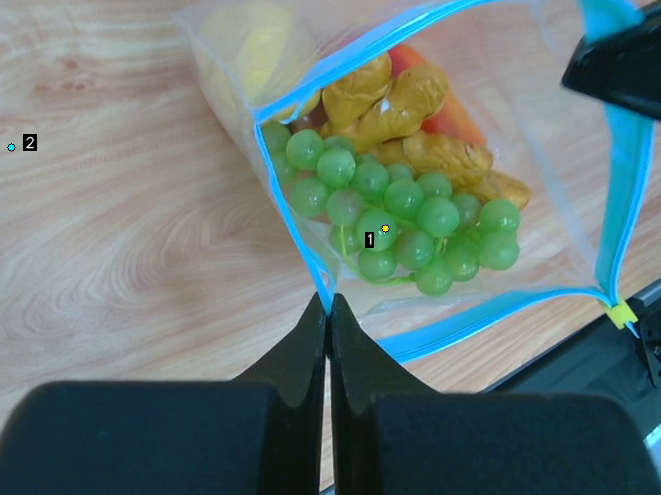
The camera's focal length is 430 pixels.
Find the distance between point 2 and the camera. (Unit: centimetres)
20.6 centimetres
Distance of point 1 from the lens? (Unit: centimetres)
17.7 centimetres
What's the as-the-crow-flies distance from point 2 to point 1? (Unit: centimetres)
18.4 centimetres
